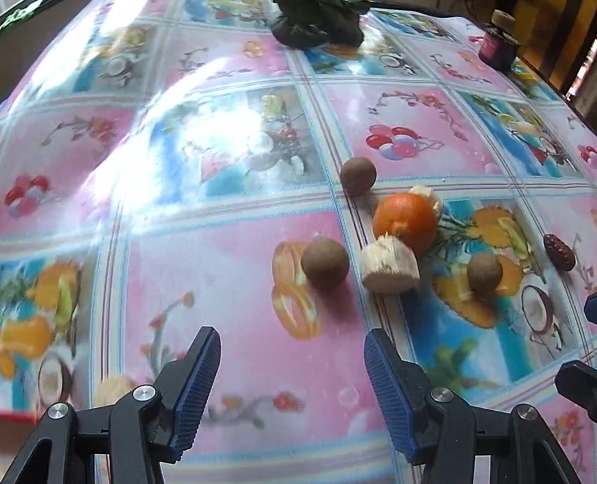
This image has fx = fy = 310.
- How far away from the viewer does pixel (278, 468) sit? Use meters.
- About 0.110 meters.
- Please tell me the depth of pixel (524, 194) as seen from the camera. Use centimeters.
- About 20.1 centimeters.
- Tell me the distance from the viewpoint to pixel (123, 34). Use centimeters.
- About 25.4 centimeters.
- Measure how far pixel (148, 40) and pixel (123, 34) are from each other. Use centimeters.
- About 3.6 centimeters.
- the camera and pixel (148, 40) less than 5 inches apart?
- No.
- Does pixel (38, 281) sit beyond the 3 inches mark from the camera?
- Yes.
